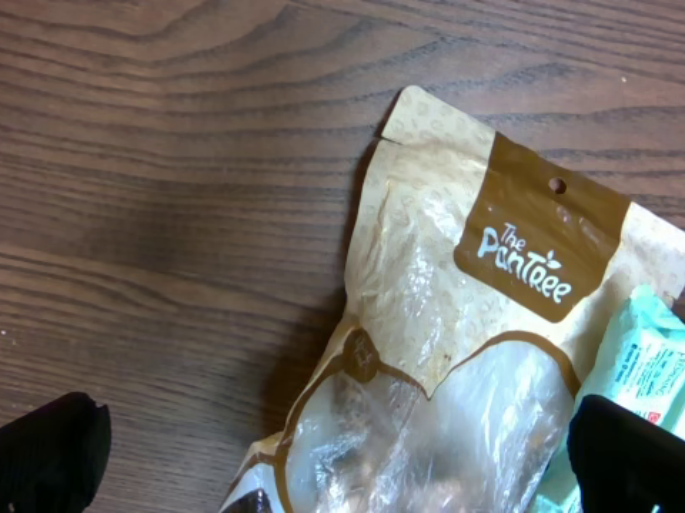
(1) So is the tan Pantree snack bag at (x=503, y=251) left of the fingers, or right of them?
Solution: right
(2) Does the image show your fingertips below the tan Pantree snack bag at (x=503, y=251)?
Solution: yes
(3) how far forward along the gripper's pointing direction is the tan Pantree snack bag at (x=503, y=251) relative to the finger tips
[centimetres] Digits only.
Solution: 9.4
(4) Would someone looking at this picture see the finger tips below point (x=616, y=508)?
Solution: no
